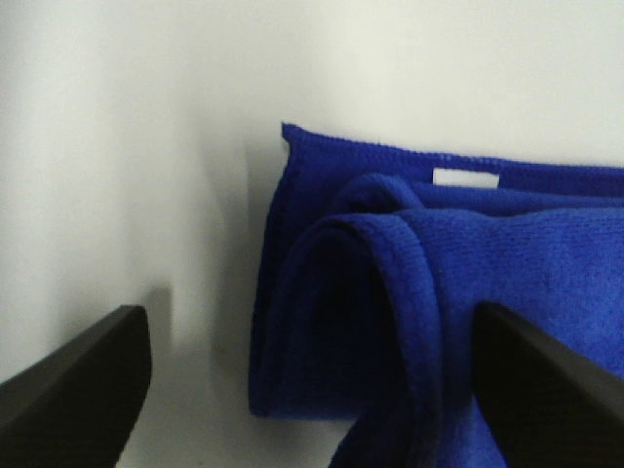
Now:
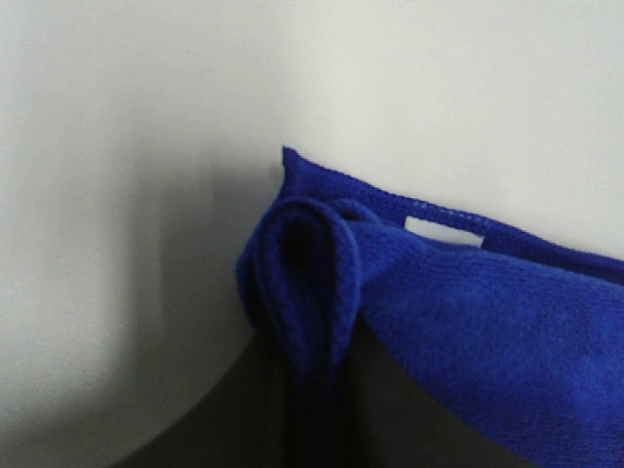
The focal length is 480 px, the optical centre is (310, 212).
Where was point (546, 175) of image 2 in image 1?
[564, 58]
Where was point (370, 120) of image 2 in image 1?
[400, 19]
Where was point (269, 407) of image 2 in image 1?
on the gripper
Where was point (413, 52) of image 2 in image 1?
out of view
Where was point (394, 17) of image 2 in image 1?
out of view
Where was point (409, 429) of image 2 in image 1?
on the gripper
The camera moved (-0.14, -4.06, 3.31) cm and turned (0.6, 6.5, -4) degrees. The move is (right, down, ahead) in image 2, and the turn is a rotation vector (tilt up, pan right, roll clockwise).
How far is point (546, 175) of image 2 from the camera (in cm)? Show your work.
Match in image 1: (564, 58)
Lens distortion: small
Corrected for the turn = (564, 58) rotated by (-0.6, -6.5, 4) degrees = (507, 87)
Disparity in y = 87 − 175 = -88 px
Pixels from centre = 87 − 212 = -125 px
Depth = (focal length × move down − pixels from centre × move ahead) ÷ disparity = (480 × (-4.06) − (-125) × 3.31) ÷ (-88) = (-1948.8 − (-413.75)) ÷ (-88) = -1535.05 ÷ (-88) = 17.4 cm
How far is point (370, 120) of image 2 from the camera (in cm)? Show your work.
Match in image 1: (400, 19)
Lens distortion: small
Corrected for the turn = (400, 19) rotated by (-0.6, -6.5, 4) degrees = (357, 33)
Disparity in y = 33 − 120 = -87 px
Pixels from centre = 33 − 212 = -179 px
Depth = (focal length × move down − pixels from centre × move ahead) ÷ disparity = (480 × (-4.06) − (-179) × 3.31) ÷ (-87) = (-1948.8 − (-592.49)) ÷ (-87) = -1356.31 ÷ (-87) = 15.6 cm
